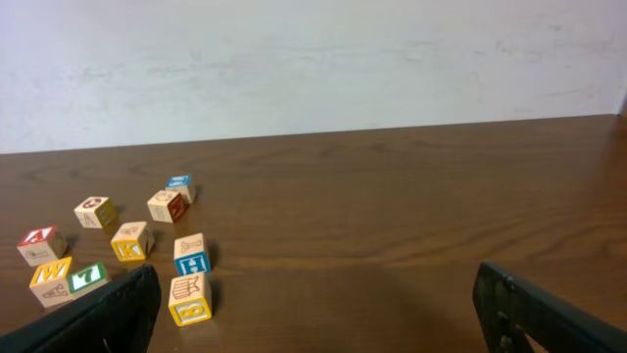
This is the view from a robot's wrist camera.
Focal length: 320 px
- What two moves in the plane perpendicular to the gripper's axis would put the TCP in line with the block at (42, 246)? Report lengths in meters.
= 0.291 to the left; 0.141 down
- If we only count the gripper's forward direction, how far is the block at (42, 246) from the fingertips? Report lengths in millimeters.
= 204
